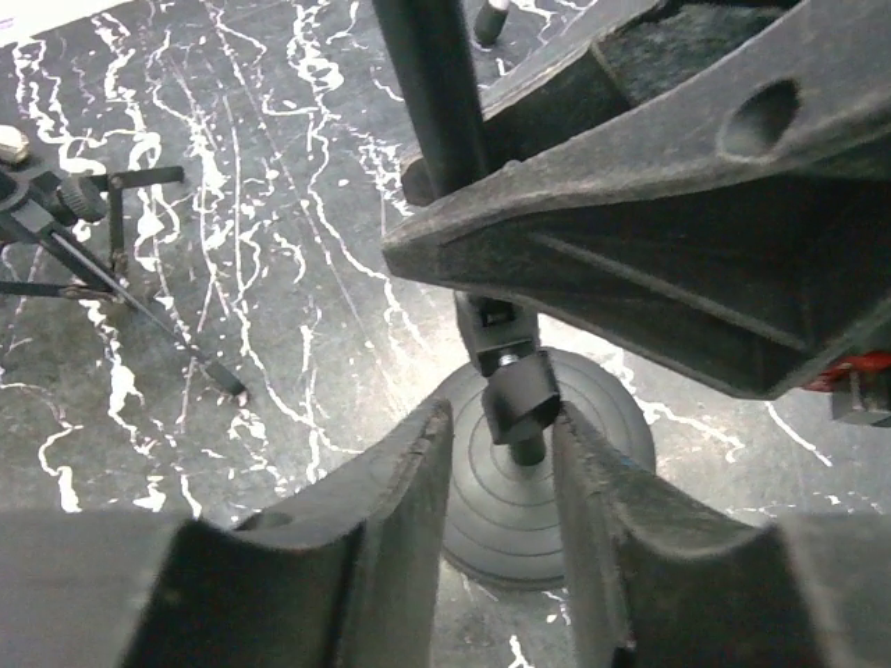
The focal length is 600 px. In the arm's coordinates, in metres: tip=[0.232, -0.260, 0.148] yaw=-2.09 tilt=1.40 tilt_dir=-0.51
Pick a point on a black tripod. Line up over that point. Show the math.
Black tripod: at (31, 202)
Spot straight below the gripper: (500, 411)
Offset right in the picture: about -0.211 m
Offset up in the picture: about 0.123 m
Picture right, in the arm's axes = (cos(yaw), sin(yaw)) = (cos(-2.09), sin(-2.09)) = (-0.496, -0.868)
Picture up, in the arm's axes = (-sin(yaw), cos(yaw)) = (0.868, -0.496)
Move = offset right * picture right + offset up * picture up = -0.211 * (-0.496, -0.868) + 0.123 * (0.868, -0.496) = (0.211, 0.122) m
Goal = tip + move = (0.232, -0.260) + (0.211, 0.122) = (0.443, -0.138) m
Distance to move = sqrt(0.211^2 + 0.122^2) = 0.244 m
Already lined up (within 0.02 m)? 0.244 >= 0.02, so no
